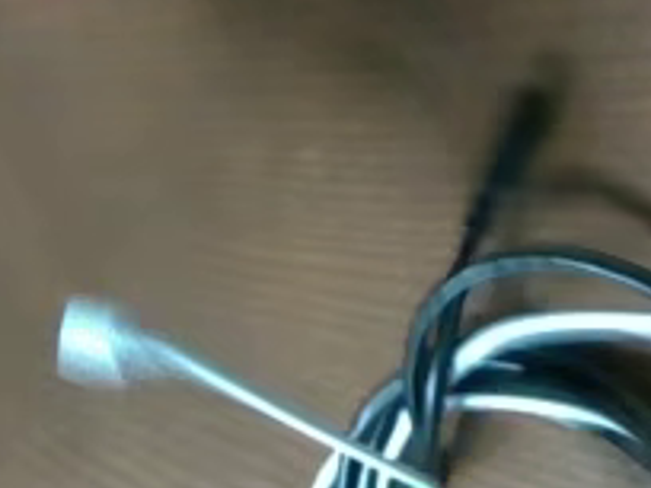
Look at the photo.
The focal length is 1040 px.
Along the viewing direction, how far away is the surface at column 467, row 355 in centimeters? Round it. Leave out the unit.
23
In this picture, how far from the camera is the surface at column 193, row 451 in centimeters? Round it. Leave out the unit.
34
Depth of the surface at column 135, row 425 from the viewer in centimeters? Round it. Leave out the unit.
37
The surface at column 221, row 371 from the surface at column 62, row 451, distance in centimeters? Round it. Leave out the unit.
13
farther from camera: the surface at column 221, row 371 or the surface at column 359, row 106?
surface at column 221, row 371
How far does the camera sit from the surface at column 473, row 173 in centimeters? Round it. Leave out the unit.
23
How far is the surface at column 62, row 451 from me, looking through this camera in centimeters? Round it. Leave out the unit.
42
